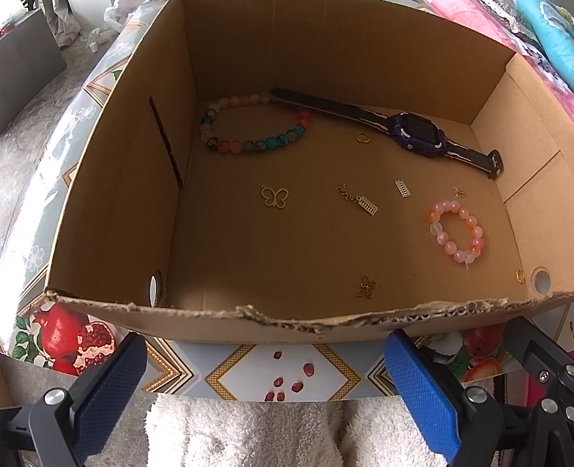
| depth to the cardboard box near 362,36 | 20.0 centimetres |
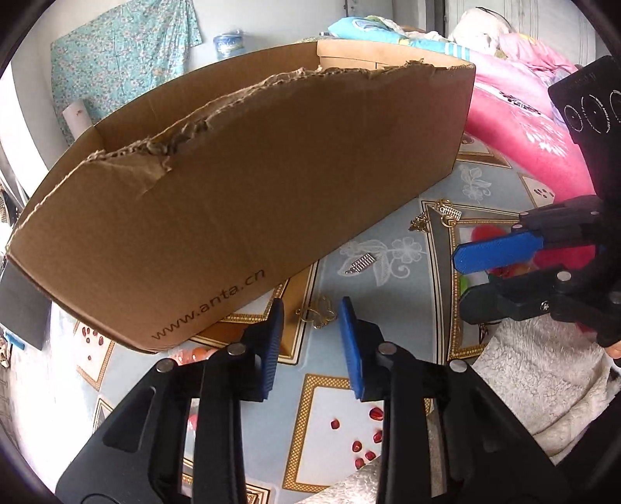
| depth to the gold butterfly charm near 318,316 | 13.1 centimetres |
